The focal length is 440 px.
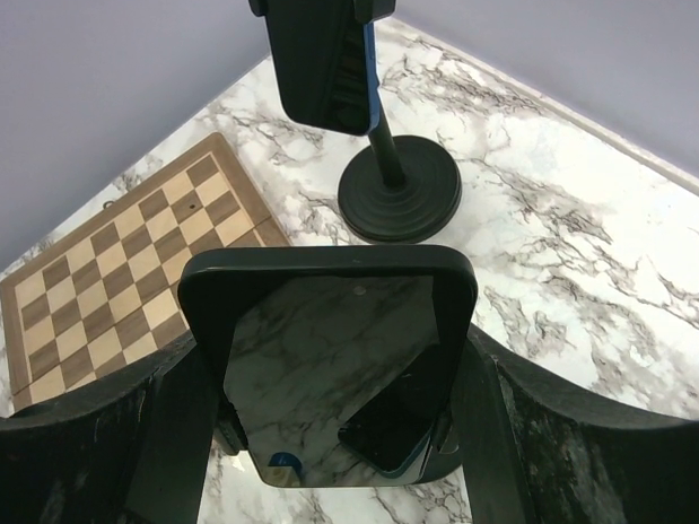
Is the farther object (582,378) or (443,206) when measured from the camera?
(443,206)

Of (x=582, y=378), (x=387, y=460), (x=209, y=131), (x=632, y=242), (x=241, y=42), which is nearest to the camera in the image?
(x=387, y=460)

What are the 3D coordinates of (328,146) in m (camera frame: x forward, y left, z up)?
(0.460, 0.022, 0.120)

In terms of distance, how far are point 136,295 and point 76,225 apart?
0.540ft

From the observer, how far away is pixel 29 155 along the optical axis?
0.499 m

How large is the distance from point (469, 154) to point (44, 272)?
450mm

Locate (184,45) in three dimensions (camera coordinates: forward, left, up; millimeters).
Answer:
(527, 196, 257)

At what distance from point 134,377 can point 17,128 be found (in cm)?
52.0

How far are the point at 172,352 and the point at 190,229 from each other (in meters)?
0.342

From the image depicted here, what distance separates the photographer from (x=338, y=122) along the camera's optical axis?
0.258 m

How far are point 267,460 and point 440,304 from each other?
0.100 m

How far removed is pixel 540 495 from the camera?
2.66 inches

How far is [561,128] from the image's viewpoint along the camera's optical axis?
39.2cm

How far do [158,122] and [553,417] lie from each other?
1.973 feet

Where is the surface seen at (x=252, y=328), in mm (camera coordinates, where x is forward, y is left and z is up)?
(112, 24, -17)

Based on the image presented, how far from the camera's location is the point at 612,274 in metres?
0.326

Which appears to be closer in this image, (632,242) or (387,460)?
(387,460)

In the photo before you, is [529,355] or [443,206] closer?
[529,355]

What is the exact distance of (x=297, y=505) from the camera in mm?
321

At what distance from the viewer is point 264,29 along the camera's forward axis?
0.575 metres

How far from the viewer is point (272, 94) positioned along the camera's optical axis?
0.518m

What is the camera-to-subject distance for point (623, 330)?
1.010 ft

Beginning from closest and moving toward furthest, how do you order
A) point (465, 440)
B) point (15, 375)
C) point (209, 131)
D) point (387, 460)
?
point (465, 440), point (387, 460), point (15, 375), point (209, 131)
